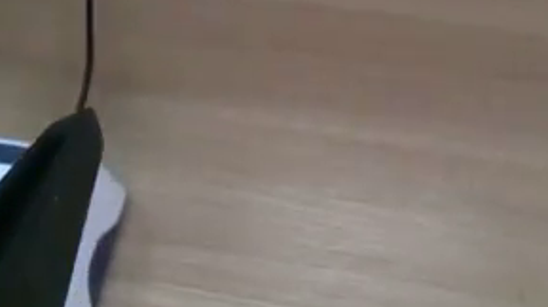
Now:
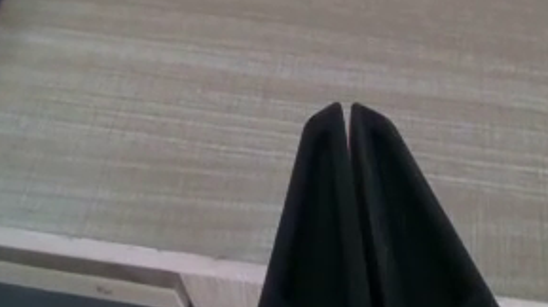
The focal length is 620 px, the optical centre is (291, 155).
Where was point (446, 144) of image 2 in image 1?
out of view
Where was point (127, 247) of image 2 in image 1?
out of view
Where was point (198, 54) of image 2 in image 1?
out of view
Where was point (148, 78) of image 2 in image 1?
out of view
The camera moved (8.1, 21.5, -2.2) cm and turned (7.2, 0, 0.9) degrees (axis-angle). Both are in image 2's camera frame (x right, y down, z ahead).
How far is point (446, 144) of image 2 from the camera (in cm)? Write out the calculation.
Match in image 1: out of view, so can't triangulate
Depth: about 36.5 cm
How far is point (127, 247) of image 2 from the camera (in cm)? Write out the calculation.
Match in image 1: out of view, so can't triangulate
Depth: about 33.4 cm
